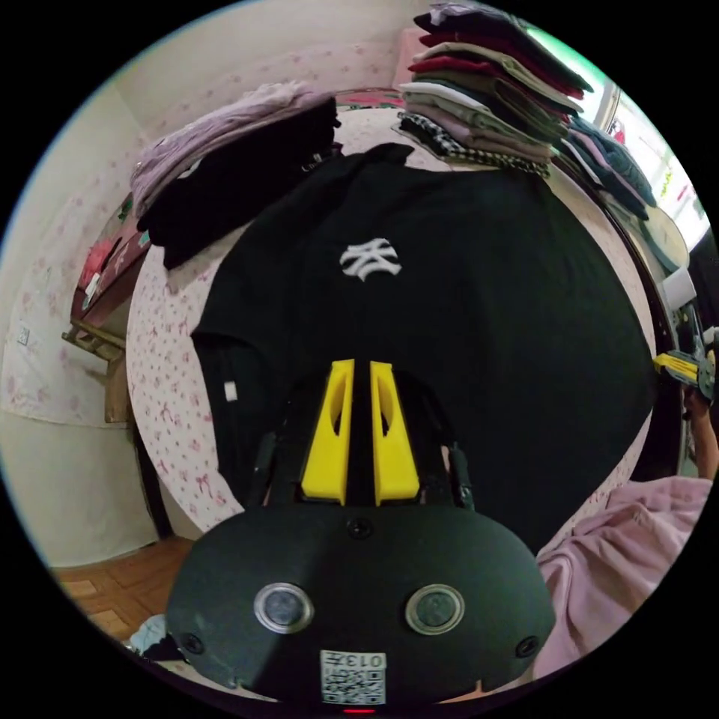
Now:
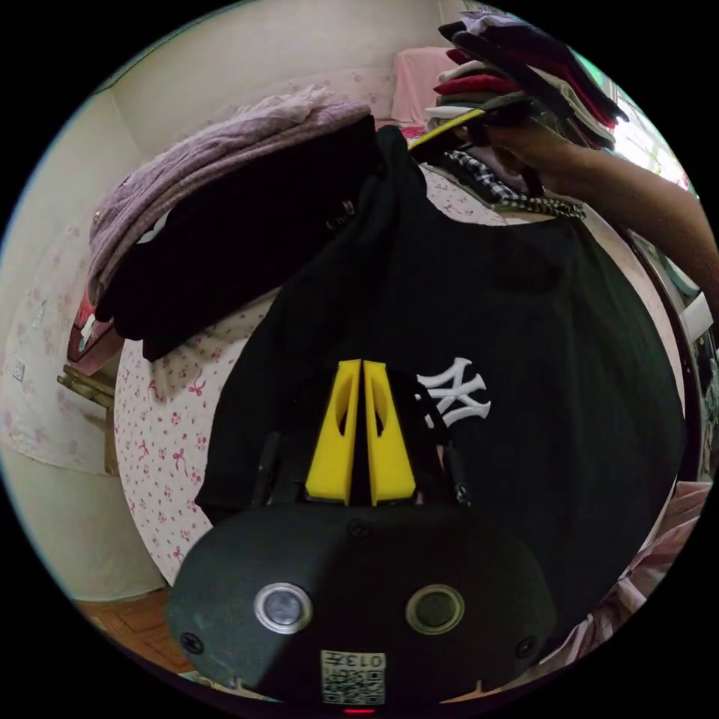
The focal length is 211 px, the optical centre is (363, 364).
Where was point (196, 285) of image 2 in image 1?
[213, 208]
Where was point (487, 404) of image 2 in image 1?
[397, 263]
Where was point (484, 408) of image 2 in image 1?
[394, 265]
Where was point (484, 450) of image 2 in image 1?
[391, 288]
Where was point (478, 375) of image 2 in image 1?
[392, 248]
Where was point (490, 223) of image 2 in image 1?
[436, 169]
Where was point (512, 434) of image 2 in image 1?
[416, 282]
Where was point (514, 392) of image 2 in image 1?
[420, 258]
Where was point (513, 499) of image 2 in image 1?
[418, 328]
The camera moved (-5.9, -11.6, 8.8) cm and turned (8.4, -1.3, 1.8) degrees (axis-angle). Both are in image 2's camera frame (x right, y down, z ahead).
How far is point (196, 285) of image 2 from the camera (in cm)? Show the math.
Match in image 1: (213, 208)
Lens distortion: too large to triangulate
Estimated depth: about 16.8 cm
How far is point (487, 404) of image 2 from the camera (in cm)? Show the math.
Match in image 1: (397, 263)
Lens distortion: too large to triangulate
Estimated depth: about 15.3 cm
